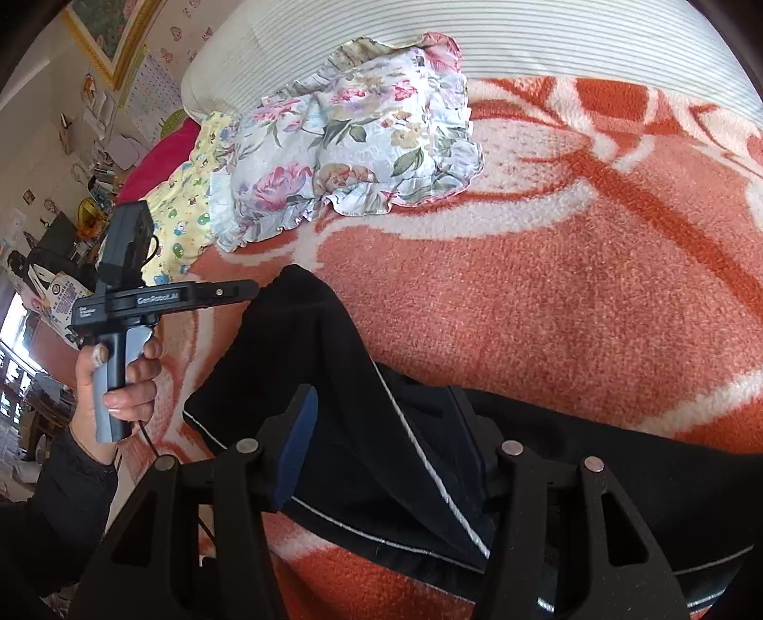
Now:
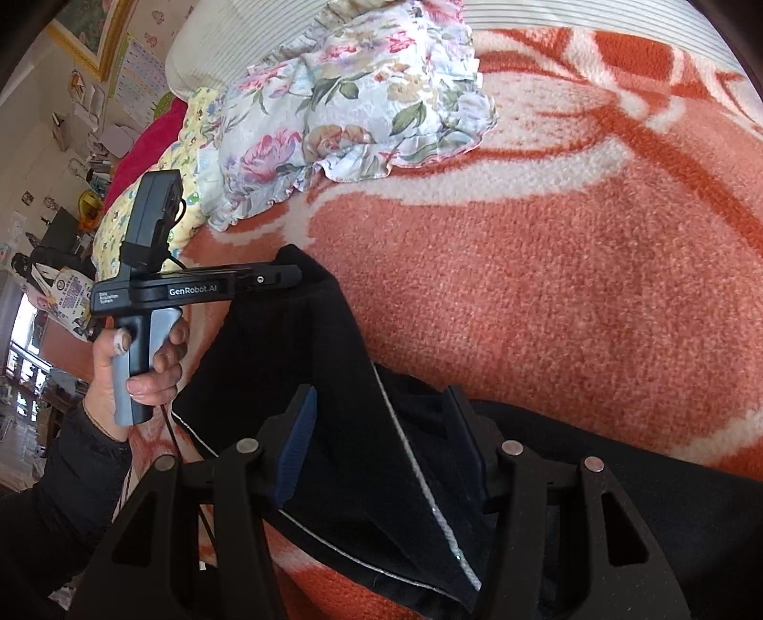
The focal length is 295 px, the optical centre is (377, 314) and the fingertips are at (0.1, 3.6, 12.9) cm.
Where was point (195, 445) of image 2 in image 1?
[205, 442]
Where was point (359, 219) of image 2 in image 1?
[363, 249]
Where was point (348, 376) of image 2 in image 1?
[357, 373]
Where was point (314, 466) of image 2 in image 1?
[322, 451]
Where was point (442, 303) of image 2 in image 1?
[432, 318]
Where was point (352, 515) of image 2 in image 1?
[356, 491]
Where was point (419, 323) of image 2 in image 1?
[414, 334]
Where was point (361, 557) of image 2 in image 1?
[364, 529]
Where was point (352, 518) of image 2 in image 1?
[355, 494]
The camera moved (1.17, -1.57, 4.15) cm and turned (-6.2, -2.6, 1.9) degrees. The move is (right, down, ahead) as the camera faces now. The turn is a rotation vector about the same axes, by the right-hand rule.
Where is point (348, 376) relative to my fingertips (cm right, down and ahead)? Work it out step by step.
In image 1: (357, 373)
Lens distortion: small
Without the rotation = (357, 373) rotated by (6.2, 2.6, -1.9) degrees = (372, 341)
Shift in y = 341 - 376 = -35 px
Pixels from centre = 341 - 314 = 27 px
Depth = (focal length · move down - pixels from centre · move ahead) / shift = (295 · (-1.57) - 27 · 4.15) / (-35) = (-463.15 - 112.05) / (-35) = -575.2 / (-35) = 16.4 cm
Right of the camera = (x - centre x) · depth / focal length = (348 - 377) · 16.4 / 295 = -1.6 cm
Down from the camera = (y - centre y) · depth / focal length = (376 - 314) · 16.4 / 295 = 3.4 cm
From the fingertips = (right, down, depth) - fingertips = (-1.6, 3.4, 16.4) - (0.1, 3.6, 12.9) = (-1.7, -0.2, 3.5) cm
Between the fingers? no
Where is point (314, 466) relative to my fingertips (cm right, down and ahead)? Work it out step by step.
In image 1: (322, 451)
Lens distortion: too large to triangulate
Depth ≈ 16.0 cm
Right of the camera ≈ -3.9 cm
Down from the camera ≈ 9.3 cm
From the fingertips = (right, down, depth) - fingertips = (-3.9, 9.3, 16.0) - (0.1, 3.6, 12.9) = (-4.0, 5.7, 3.1) cm
Between the fingers? no
